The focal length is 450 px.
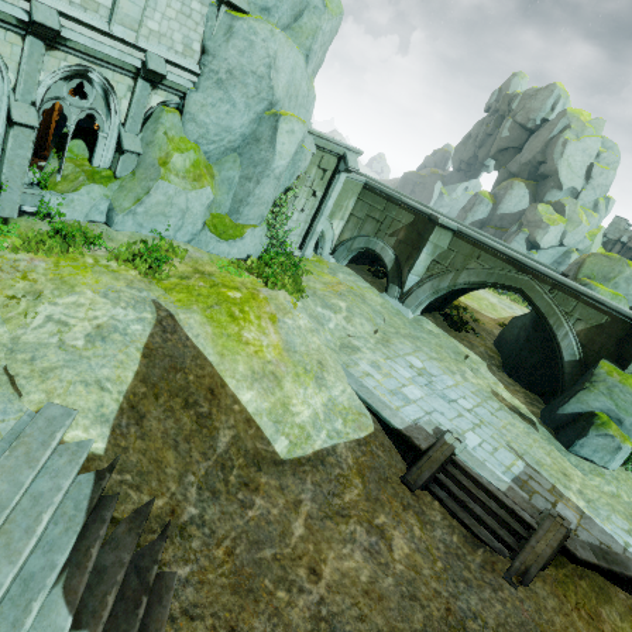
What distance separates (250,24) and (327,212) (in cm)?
1044

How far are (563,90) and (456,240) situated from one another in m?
42.3

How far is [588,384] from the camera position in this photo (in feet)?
59.1

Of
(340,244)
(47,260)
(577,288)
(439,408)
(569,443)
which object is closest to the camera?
(47,260)

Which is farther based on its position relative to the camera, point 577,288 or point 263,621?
point 577,288

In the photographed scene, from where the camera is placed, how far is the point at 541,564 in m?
11.5

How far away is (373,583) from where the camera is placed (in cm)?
950

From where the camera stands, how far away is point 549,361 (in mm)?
20865

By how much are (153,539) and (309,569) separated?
3.18 m

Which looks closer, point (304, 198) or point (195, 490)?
point (195, 490)

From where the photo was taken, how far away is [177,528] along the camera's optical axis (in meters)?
8.26

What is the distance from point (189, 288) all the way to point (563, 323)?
602 inches

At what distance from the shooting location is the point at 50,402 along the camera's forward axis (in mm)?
8185

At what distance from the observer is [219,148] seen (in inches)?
605

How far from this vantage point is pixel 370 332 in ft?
62.3

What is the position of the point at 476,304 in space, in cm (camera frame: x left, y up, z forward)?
(-1095, 96, 3248)

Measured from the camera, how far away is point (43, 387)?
836cm

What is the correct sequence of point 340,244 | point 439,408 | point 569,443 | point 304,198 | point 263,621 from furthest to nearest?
point 340,244 → point 304,198 → point 569,443 → point 439,408 → point 263,621

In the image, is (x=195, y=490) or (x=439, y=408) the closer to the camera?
(x=195, y=490)

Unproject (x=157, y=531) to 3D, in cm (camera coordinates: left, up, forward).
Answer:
(282, -375, 797)

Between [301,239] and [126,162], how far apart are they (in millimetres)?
10813

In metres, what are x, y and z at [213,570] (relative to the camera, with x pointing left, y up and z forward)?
(1.85, -4.47, 8.17)

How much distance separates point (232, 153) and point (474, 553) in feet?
45.9
